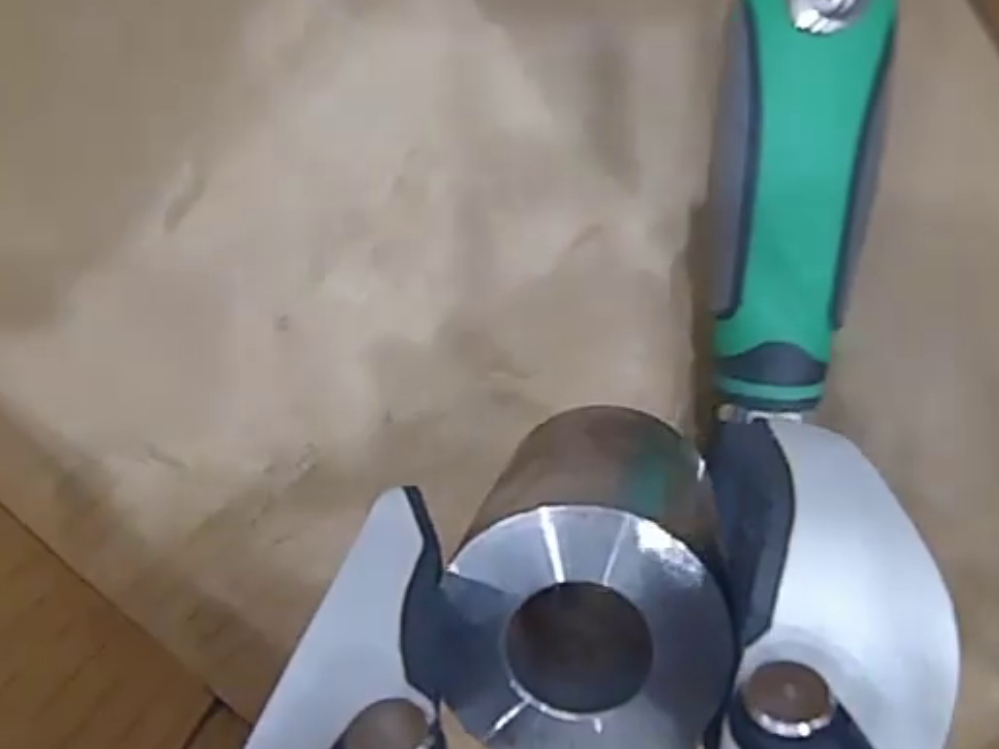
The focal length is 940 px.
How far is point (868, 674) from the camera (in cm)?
9.7
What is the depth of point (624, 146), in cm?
19.0
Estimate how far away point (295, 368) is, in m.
0.204
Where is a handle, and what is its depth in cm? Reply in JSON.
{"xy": [812, 31], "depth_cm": 15.4}
